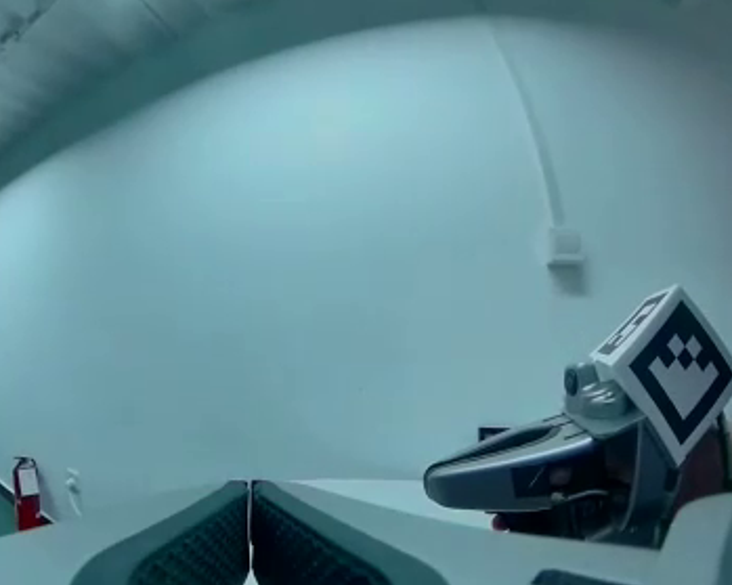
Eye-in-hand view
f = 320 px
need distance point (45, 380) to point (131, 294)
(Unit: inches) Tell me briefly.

Straight-line distance, point (45, 380) to point (131, 294): 30.1 inches.

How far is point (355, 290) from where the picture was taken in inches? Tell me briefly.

The z-distance from the camera to point (355, 290) is 35.4 inches.

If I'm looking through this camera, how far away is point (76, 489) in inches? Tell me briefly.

From where the picture was taken, point (76, 489) is about 33.7 inches away.

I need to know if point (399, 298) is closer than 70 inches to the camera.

Yes.

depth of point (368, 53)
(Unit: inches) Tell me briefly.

The range from the camera to point (368, 53) is 41.1 inches.

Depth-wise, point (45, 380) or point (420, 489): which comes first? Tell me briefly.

Comparing how far point (45, 380) and point (420, 489) are from the camera, the nearer is point (420, 489).

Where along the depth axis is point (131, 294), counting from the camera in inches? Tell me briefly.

From the viewpoint of this photo, point (131, 294) is 38.8 inches away.

